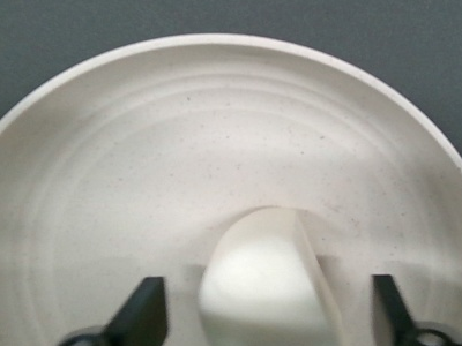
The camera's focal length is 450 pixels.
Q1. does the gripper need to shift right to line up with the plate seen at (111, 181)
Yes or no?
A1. no

